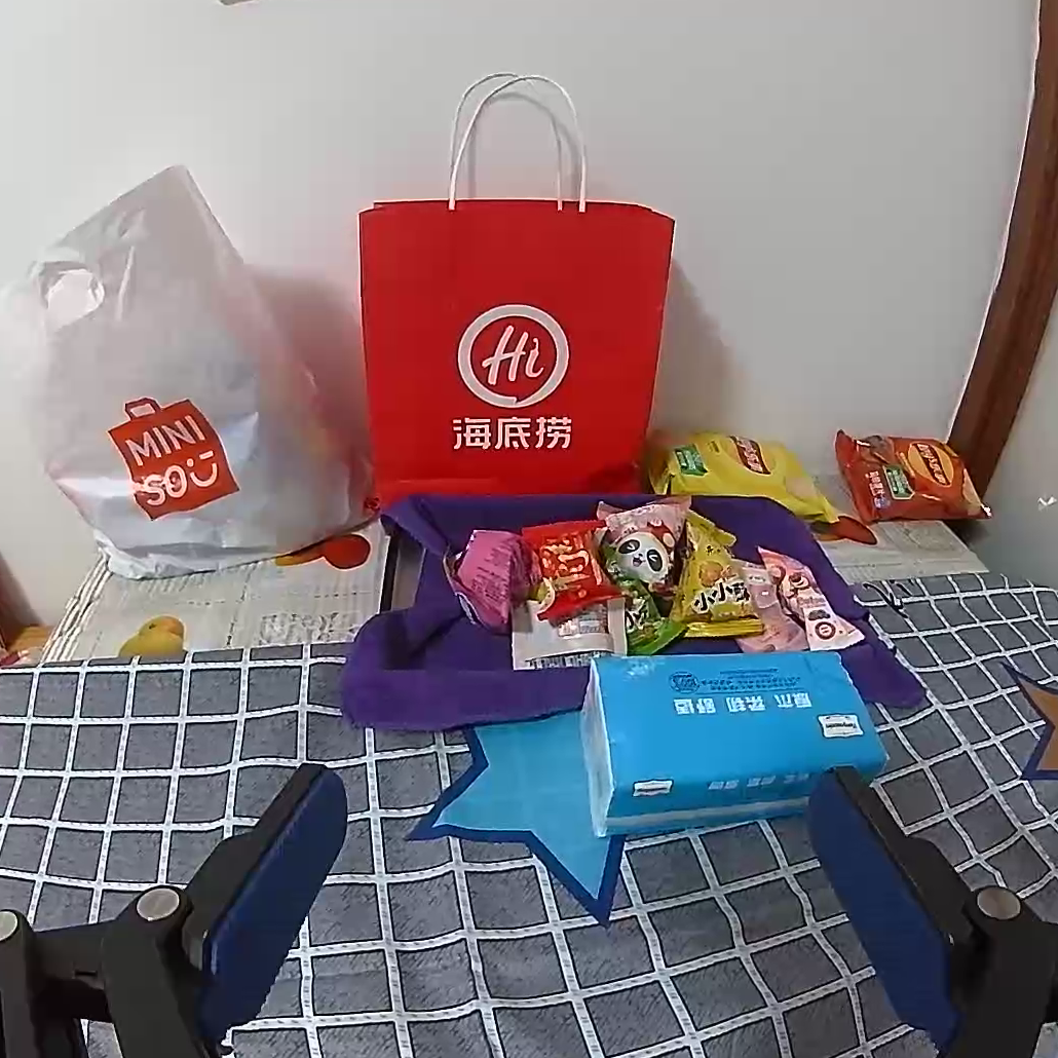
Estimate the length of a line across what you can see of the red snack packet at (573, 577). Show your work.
Physical size ≈ 6.1 cm
Endpoints: (562, 522), (580, 611)
Apparent size = √((580 − 562)² + (611 − 522)²) = 91 px
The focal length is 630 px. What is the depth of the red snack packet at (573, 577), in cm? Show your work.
Distance from the camera = focal length × physical size ÷ apparent size = 630 × 6.1 ÷ 91 = 42.2 cm
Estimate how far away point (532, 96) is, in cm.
39.7
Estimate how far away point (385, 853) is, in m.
0.301
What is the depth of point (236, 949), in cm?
6.4
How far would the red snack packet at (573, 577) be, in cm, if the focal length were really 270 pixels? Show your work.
Distance from the camera = focal length × physical size ÷ apparent size = 270 × 6.1 ÷ 91 = 18.1 cm
